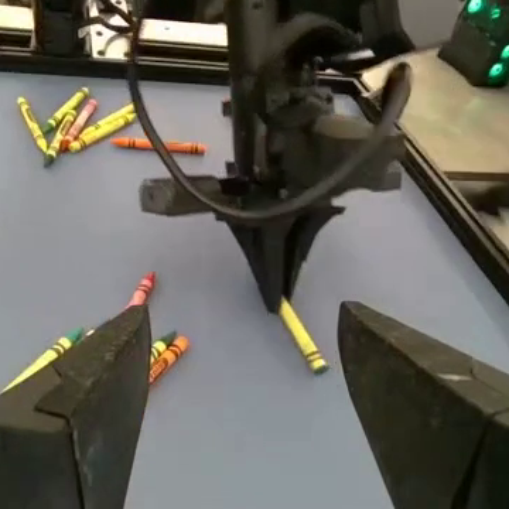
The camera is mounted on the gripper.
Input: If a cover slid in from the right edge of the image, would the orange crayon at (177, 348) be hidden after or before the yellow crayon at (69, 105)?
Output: Before
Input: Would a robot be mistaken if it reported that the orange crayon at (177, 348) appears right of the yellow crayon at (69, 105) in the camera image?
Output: No
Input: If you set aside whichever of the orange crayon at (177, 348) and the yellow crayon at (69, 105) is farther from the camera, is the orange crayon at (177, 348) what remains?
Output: Yes
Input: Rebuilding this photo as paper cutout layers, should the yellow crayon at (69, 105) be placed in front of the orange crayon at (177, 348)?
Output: No
